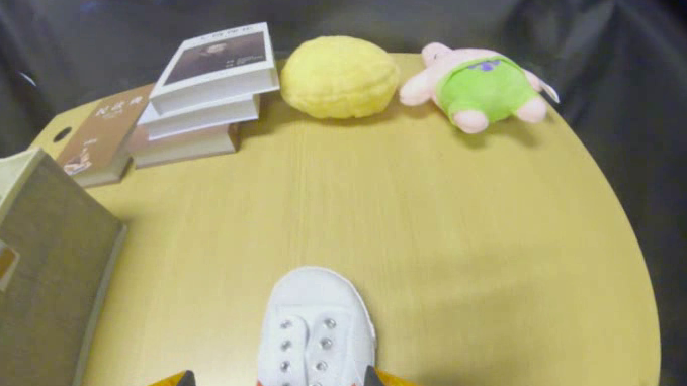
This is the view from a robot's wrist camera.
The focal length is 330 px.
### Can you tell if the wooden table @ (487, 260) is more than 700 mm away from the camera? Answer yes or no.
no

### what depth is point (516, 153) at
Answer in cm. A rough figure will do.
41 cm

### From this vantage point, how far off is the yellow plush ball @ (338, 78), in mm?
403 mm

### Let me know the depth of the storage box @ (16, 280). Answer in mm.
172 mm

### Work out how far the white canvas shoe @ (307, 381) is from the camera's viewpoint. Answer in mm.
186 mm

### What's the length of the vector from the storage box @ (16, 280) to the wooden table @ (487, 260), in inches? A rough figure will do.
18 in

